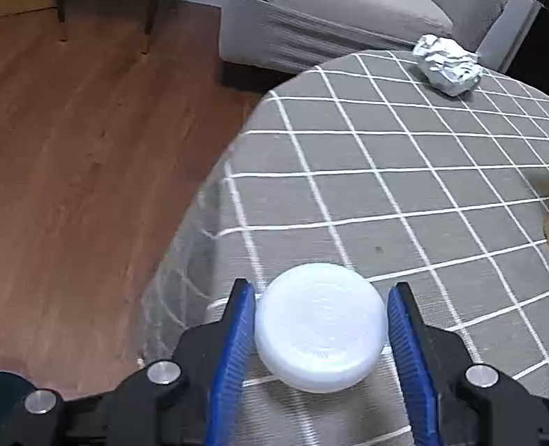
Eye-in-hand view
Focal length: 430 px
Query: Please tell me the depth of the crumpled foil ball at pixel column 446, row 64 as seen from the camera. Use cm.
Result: 30
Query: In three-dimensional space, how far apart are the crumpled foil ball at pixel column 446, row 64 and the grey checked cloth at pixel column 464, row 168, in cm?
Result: 10
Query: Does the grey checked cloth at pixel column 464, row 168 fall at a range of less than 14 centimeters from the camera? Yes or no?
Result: no
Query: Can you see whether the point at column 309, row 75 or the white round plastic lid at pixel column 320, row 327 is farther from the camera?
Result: point at column 309, row 75
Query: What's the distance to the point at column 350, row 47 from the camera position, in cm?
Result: 101
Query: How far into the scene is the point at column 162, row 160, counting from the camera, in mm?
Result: 939
